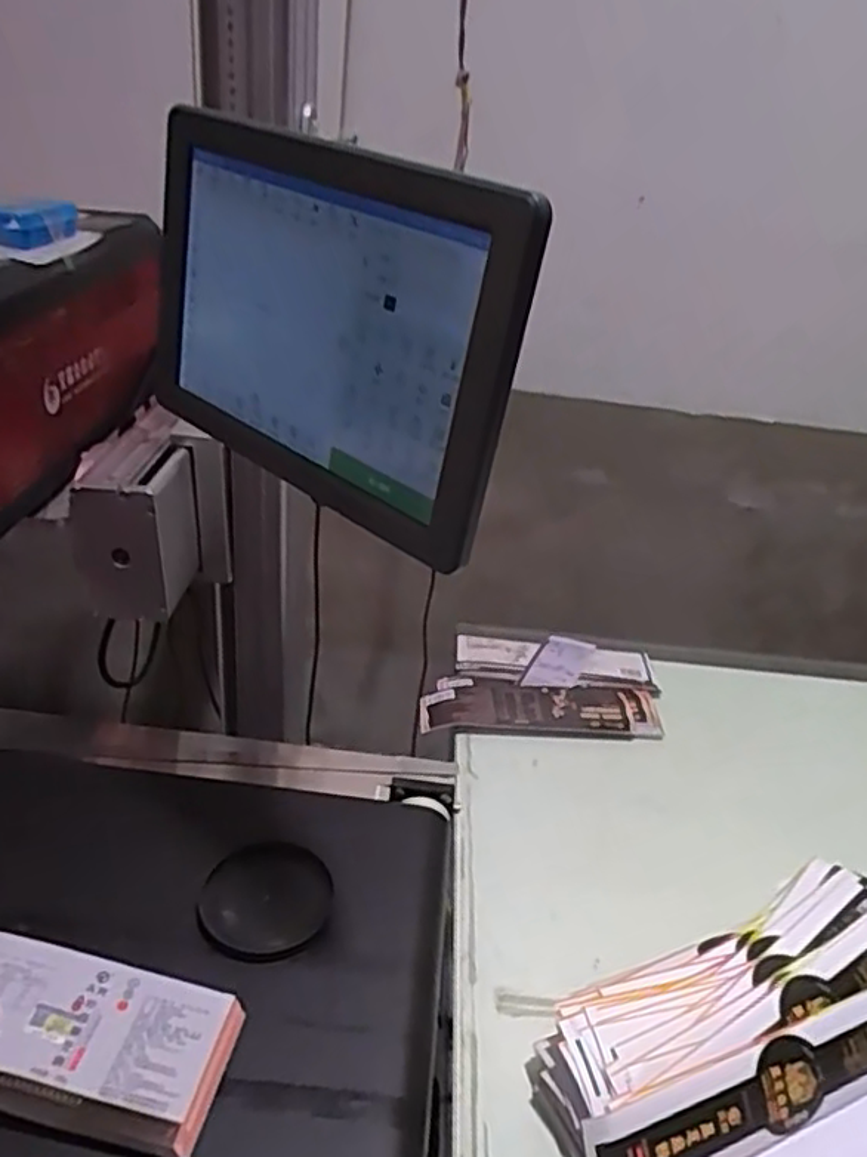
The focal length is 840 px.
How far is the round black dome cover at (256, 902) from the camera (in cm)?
57.1
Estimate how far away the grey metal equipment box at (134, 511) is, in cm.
77.1
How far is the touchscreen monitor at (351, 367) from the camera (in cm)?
44.0
